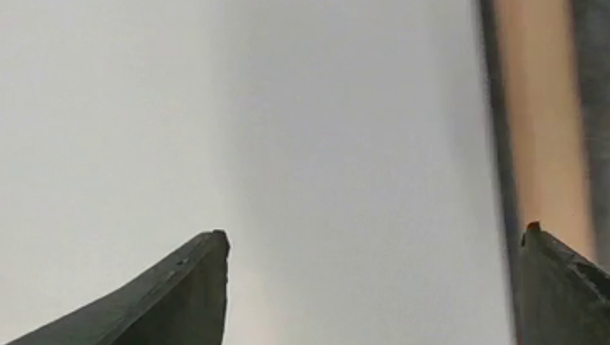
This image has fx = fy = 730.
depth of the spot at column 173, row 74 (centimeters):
26.8
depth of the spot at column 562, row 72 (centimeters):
22.1
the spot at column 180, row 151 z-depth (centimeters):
26.9
